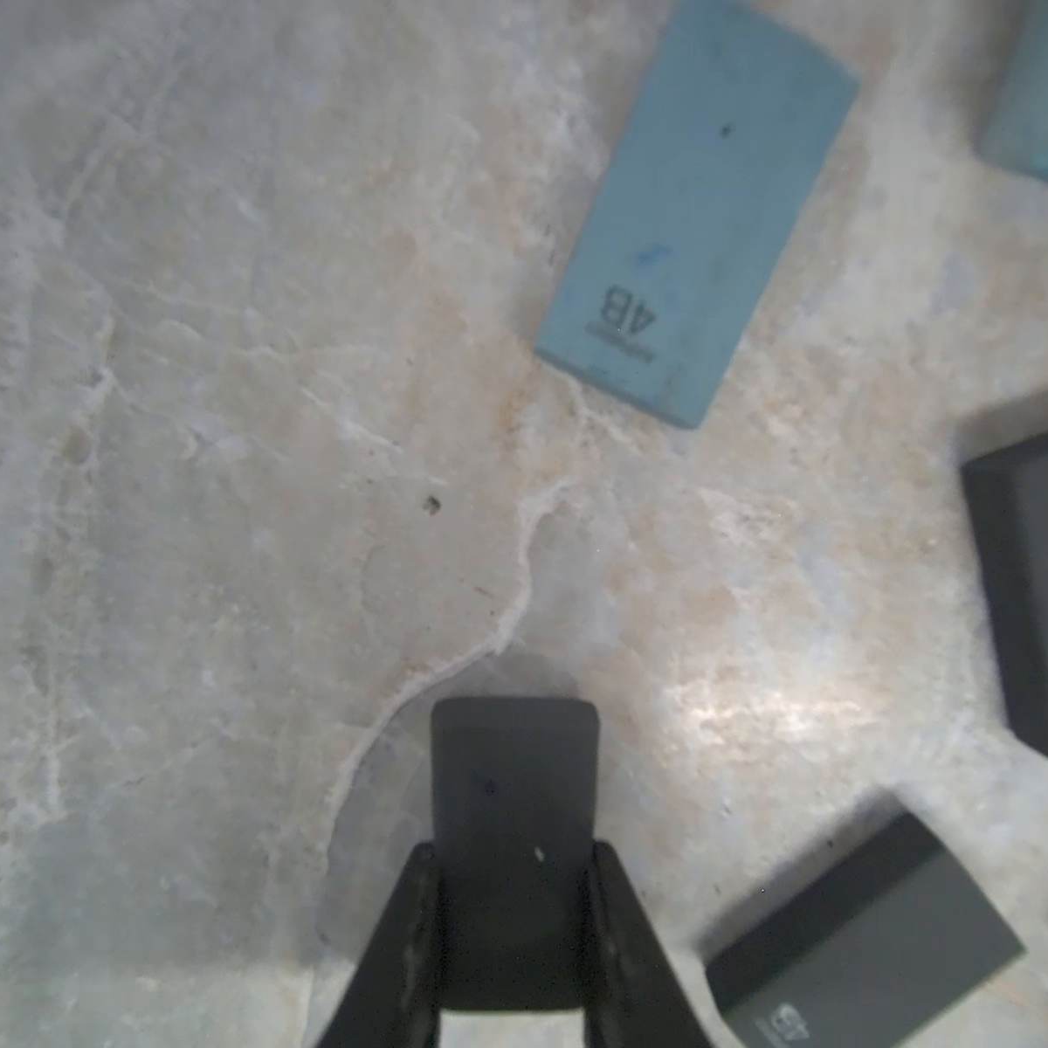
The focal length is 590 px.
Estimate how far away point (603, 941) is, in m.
0.073
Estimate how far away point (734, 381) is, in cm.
8.6
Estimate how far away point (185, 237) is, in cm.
8.2
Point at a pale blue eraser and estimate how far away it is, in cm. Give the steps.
Pixel: (745, 99)
Edge pixels: (608, 167), (782, 249)
Apparent span = √((782 - 608)² + (249 - 167)²) = 192 px
Actual span ≈ 2.4 cm
Distance = focal length · actual span / apparent span = 590 · 2.4 / 192 = 7.4 cm
